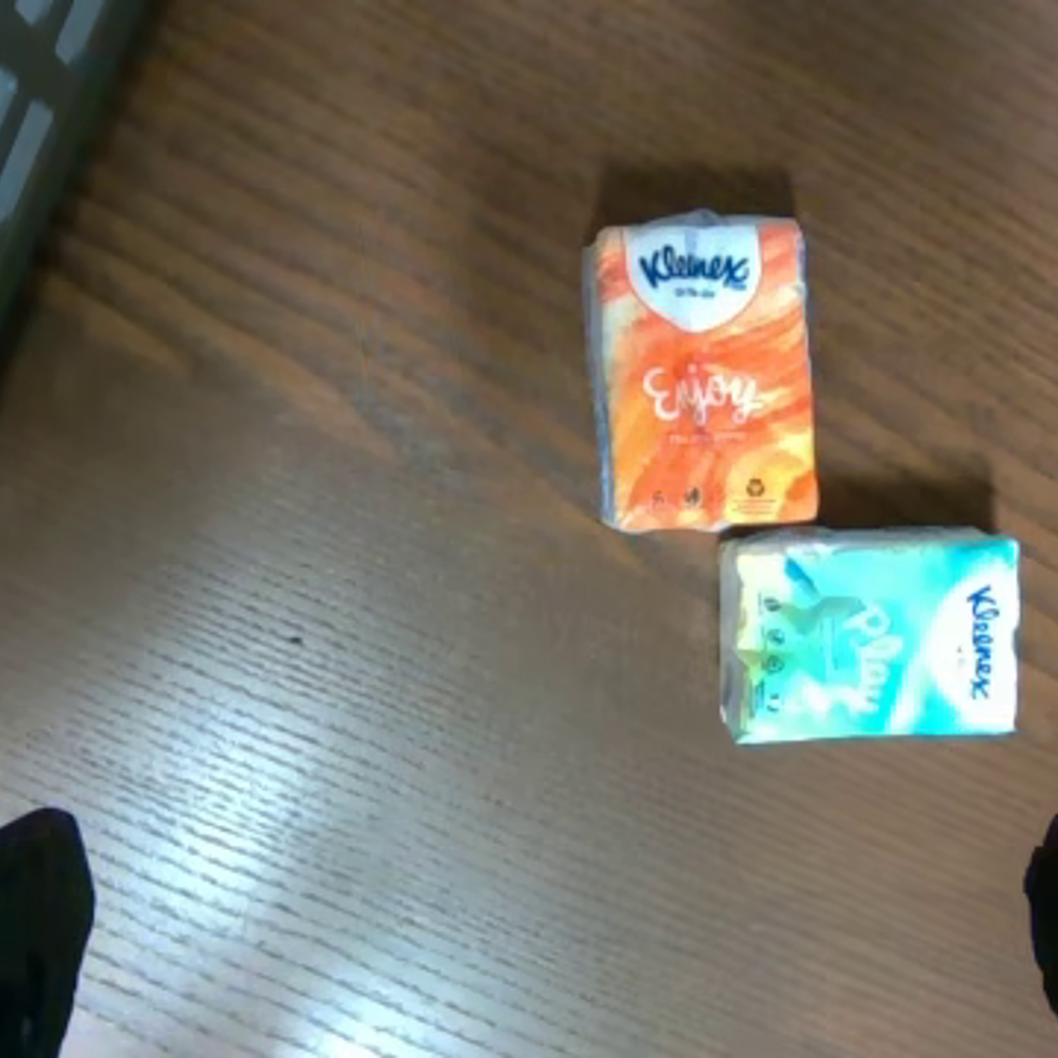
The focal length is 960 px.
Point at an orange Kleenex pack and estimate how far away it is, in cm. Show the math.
Position in the image: (697, 277)
Endpoints: (691, 216), (709, 530)
Size in pixels = sqrt((709 - 691)^2 + (530 - 216)^2) = 315 px
Actual size: about 7.6 cm
Depth = focal length * actual size / size in pixels = 960 * 7.6 / 315 = 23.2 cm
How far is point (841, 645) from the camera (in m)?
0.236
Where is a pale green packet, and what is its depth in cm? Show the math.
Position in the image: (868, 615)
Endpoints: (724, 636), (1015, 636)
Size in pixels = 1015 - 724 = 291 px
Actual size: about 7.4 cm
Depth = focal length * actual size / size in pixels = 960 * 7.4 / 291 = 24.4 cm
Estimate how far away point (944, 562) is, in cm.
23.9
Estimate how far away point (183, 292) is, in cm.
24.6
